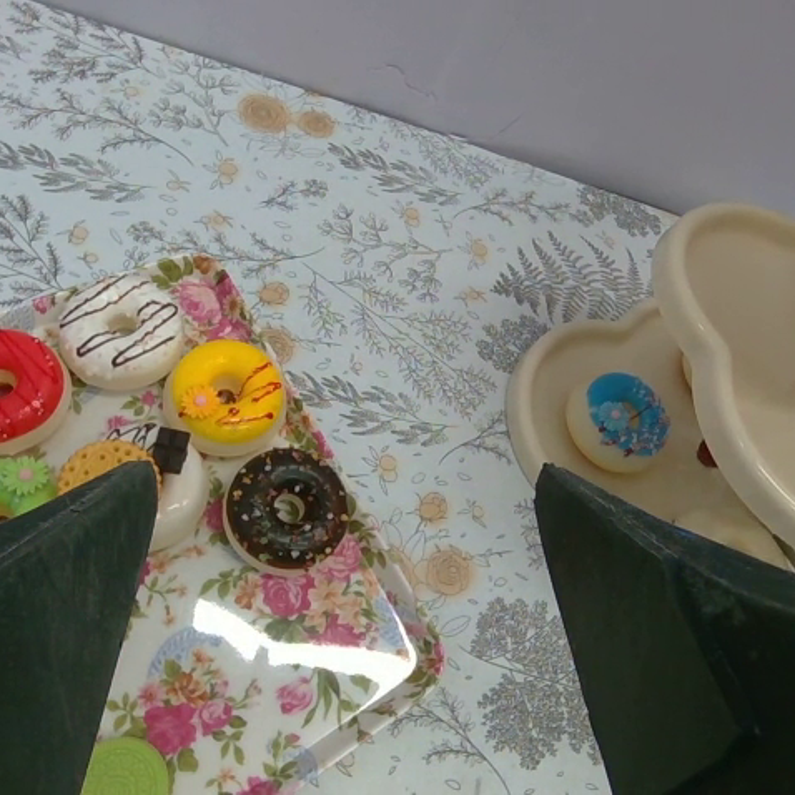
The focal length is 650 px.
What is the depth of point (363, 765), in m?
0.332
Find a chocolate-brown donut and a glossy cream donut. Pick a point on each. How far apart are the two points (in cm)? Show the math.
Chocolate-brown donut: pixel (278, 546), depth: about 33.6 cm
Glossy cream donut: pixel (120, 328), depth: about 36.2 cm
Difference in the image plane: about 14.7 cm
Depth difference = 36.2 - 33.6 = 2.6 cm
Distance = sqrt(difference in the image plane^2 + depth difference^2) = sqrt(14.7^2 + 2.6^2) = 14.9 cm
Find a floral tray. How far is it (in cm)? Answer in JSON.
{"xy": [253, 674], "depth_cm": 33.4}
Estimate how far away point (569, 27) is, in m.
0.444
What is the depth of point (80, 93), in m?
0.460
